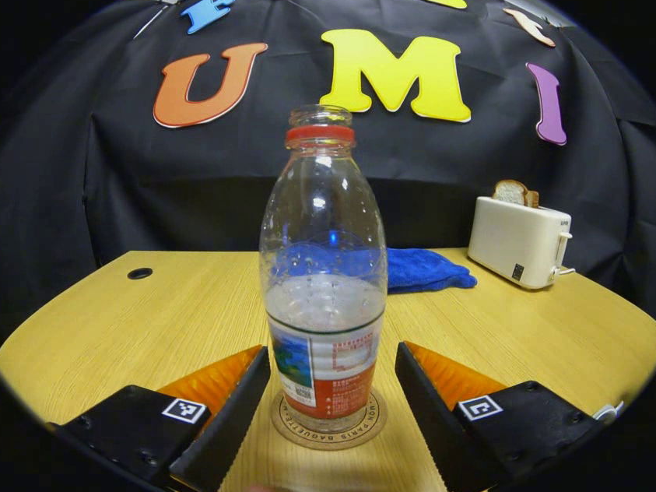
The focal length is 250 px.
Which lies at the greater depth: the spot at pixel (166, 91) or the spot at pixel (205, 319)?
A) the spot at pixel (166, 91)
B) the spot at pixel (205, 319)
A
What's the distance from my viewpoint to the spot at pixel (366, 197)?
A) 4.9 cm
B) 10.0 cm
B
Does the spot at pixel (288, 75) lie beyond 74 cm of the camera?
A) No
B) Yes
A
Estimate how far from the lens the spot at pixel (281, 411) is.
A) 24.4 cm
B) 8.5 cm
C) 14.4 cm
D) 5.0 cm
C
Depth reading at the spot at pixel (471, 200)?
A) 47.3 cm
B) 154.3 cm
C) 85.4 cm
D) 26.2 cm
A
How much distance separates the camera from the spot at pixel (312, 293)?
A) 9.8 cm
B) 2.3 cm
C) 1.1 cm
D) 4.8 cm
A
